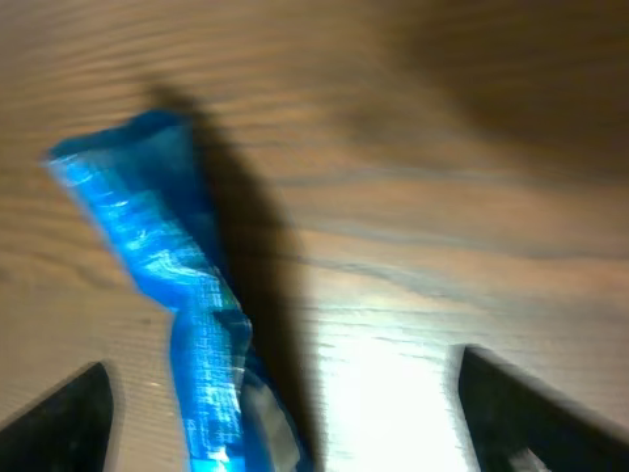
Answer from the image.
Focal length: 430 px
<question>Quick one: fingertip distance to the blue packet at 126,169? Measure in inches.</question>
<answer>roughly 4.3 inches</answer>
